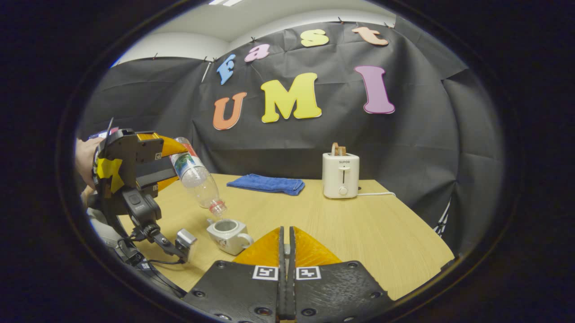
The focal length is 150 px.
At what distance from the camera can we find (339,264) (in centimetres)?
6.1

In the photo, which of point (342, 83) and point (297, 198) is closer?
point (297, 198)

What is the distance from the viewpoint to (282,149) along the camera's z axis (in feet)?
2.493

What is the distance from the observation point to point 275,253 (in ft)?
0.279

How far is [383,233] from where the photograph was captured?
228mm

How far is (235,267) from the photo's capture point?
59mm

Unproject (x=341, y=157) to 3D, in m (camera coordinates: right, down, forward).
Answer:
(0.172, -0.031, 0.450)

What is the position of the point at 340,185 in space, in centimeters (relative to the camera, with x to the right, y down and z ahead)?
(17.1, 7.6, 45.2)

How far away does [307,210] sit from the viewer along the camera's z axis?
1.317 ft

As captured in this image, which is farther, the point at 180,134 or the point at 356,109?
the point at 180,134

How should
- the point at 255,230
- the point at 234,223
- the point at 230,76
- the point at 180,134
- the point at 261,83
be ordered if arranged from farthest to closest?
1. the point at 180,134
2. the point at 230,76
3. the point at 261,83
4. the point at 255,230
5. the point at 234,223

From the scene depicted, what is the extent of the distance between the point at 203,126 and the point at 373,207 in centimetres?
129.7

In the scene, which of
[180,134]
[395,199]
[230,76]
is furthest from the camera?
[180,134]

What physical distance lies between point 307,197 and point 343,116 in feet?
1.452

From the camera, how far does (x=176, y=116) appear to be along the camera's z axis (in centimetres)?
94.1

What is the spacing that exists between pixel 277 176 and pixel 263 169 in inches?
3.80

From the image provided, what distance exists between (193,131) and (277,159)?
0.948m

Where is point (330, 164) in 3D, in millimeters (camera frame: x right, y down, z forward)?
(137, -6, 459)

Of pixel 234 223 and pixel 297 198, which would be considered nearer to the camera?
pixel 234 223

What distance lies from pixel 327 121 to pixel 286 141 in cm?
24.7

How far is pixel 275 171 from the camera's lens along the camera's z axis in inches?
31.67

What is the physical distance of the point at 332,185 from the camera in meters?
0.464

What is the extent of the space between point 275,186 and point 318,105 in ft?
1.620
